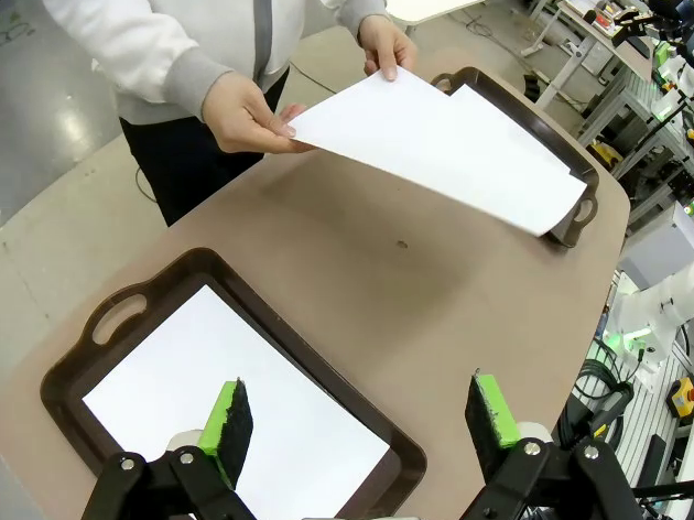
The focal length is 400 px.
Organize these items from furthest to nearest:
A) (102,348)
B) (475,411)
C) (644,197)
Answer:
(644,197) > (102,348) > (475,411)

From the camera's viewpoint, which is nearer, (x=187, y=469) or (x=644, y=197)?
(x=187, y=469)

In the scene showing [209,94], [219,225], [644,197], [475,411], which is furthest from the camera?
[644,197]

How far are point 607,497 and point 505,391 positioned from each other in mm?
488

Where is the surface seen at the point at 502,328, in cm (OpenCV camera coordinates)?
(23.1, 10.1, 55.3)

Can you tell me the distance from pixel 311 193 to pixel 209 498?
51.6cm

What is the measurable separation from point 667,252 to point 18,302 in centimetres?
303.5

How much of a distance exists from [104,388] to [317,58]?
2176 millimetres

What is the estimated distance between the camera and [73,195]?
4.558 feet

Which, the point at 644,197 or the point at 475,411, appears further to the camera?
the point at 644,197

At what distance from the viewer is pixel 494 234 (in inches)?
24.62

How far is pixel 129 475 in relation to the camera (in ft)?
0.280

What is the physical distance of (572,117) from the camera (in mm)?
2472

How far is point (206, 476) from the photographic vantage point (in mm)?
88

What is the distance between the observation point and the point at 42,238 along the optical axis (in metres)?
1.278

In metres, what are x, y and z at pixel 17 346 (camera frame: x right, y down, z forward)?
(-1.226, 0.316, 1.085)

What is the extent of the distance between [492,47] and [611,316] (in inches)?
103.45

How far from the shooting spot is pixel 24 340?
1.104m

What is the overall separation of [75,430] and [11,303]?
4.153 ft

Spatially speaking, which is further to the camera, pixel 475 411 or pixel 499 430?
pixel 475 411

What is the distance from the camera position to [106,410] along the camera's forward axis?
37.3 cm

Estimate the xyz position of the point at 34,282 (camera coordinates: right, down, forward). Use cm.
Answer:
(-120.7, 8.3, 120.0)

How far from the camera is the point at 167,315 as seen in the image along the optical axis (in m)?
0.441
